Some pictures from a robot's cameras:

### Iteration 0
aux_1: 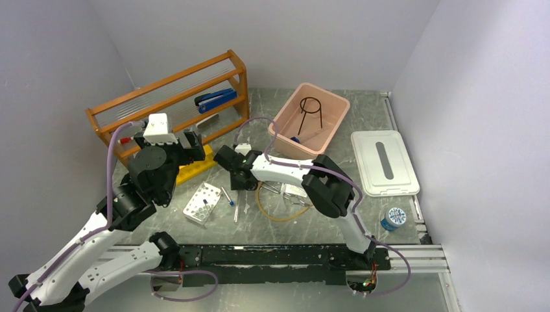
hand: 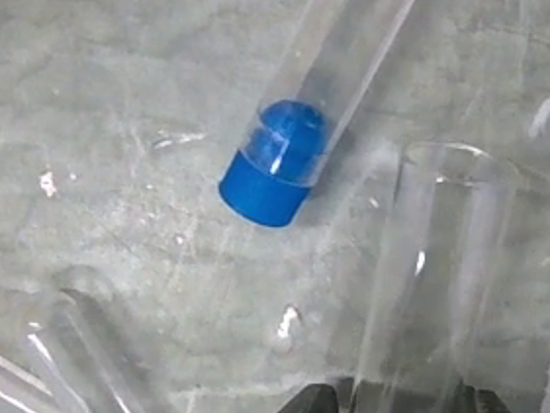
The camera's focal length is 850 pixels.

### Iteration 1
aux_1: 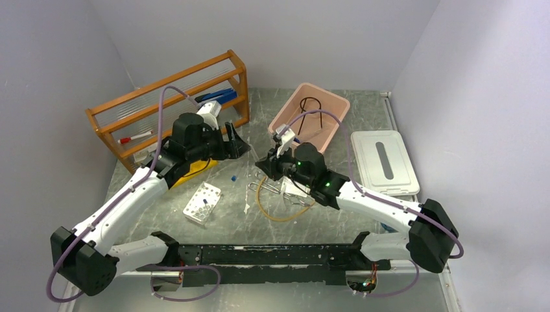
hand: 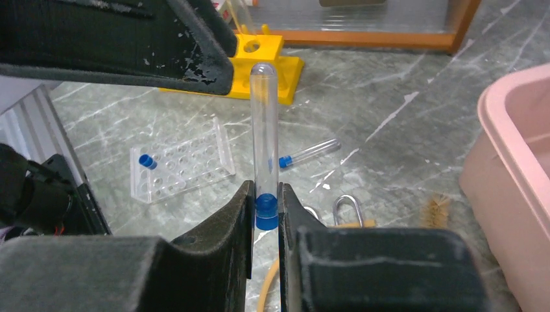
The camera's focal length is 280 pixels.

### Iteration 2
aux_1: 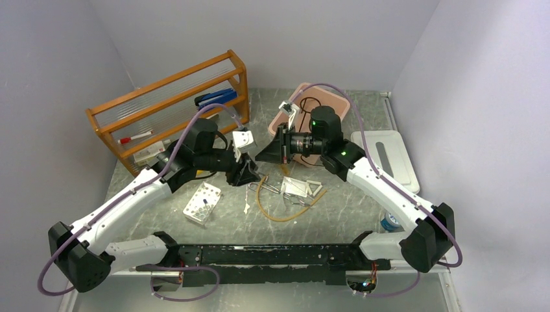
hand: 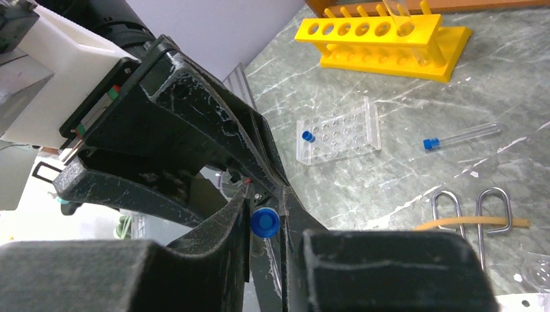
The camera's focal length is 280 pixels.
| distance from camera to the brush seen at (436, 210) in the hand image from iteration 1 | 298 millimetres. |
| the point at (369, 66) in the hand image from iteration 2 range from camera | 457 millimetres. |
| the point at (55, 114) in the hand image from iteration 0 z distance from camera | 151 millimetres. |
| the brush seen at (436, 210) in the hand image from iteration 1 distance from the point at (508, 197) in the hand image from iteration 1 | 100 millimetres. |
